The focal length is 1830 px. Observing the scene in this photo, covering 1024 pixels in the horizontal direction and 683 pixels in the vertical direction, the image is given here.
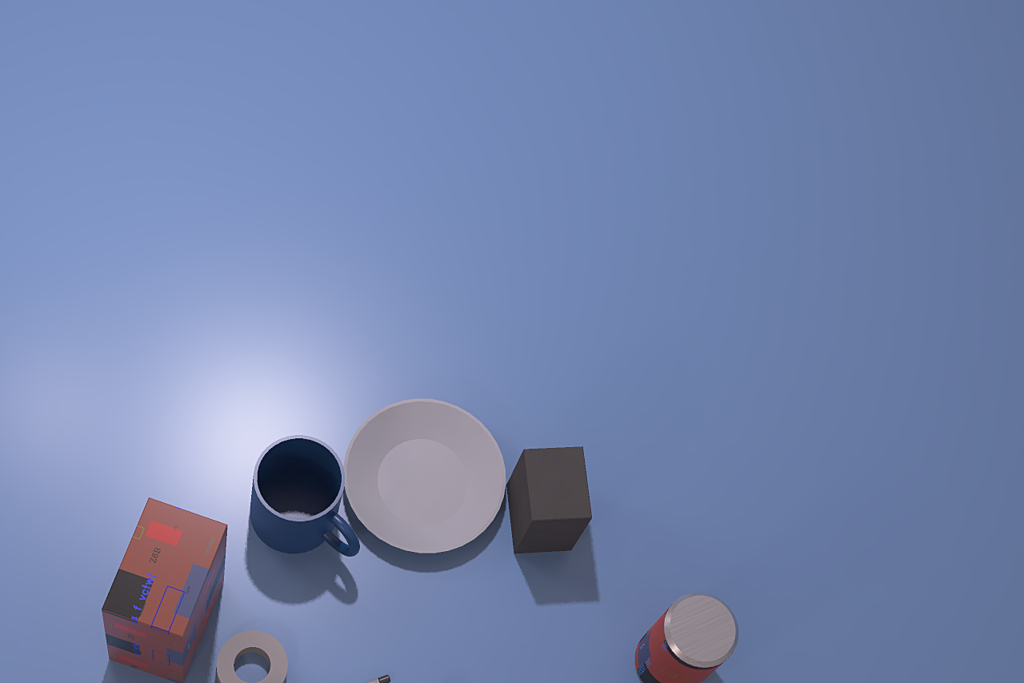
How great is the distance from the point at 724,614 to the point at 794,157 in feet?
1.840

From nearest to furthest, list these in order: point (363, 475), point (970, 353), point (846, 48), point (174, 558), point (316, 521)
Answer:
1. point (174, 558)
2. point (316, 521)
3. point (363, 475)
4. point (970, 353)
5. point (846, 48)

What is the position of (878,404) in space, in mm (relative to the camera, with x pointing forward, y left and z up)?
(1819, -364, -62)

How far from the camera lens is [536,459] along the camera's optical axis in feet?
5.345

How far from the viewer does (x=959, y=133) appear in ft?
6.451

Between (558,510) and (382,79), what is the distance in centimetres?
52.3

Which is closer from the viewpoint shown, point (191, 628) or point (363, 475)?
point (191, 628)

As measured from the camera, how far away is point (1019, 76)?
201.0 cm

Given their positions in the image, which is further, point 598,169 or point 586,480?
point 598,169

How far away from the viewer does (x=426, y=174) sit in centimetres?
184.0

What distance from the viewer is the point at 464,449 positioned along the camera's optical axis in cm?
171.9

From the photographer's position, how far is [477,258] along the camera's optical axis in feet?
5.943

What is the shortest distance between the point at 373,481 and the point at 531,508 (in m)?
0.169

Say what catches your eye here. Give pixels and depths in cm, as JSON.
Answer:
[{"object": "box", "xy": [165, 590], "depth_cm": 146.1}, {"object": "plate", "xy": [424, 476], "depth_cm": 170.7}]

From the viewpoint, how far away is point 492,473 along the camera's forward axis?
5.590 ft

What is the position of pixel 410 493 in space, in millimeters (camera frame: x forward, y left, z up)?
(1698, 94, -141)

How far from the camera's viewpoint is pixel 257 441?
1698 mm

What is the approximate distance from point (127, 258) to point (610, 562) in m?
0.543
